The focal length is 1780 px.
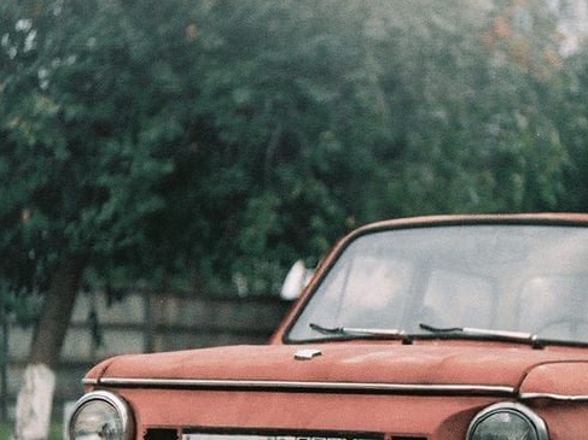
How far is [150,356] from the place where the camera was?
5835mm

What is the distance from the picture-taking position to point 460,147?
21.1 m

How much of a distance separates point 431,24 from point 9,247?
532 centimetres

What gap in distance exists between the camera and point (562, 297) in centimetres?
608

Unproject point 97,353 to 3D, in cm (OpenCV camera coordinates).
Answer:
(-300, 205, 2712)

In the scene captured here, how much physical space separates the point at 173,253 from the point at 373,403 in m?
15.3

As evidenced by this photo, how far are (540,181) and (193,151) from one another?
620cm

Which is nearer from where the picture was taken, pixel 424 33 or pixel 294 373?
pixel 294 373

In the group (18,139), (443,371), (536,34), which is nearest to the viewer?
(443,371)

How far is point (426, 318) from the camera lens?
6.18m

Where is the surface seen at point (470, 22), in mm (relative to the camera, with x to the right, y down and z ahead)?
(1960, -2200, 19784)

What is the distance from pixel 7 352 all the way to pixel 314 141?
8335 millimetres

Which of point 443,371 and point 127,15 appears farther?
point 127,15

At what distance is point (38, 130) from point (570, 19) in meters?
17.1

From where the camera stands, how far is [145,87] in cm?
1879

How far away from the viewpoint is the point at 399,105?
2002 cm

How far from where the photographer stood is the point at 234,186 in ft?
62.8

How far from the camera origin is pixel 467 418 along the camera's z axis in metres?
5.02

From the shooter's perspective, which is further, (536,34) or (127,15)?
(536,34)

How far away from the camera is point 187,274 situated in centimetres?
2127

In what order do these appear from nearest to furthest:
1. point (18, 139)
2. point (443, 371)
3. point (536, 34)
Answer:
point (443, 371) → point (18, 139) → point (536, 34)

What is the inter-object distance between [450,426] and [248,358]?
31.8 inches

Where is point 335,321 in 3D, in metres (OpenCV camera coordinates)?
(0.15, 0.37, 6.40)
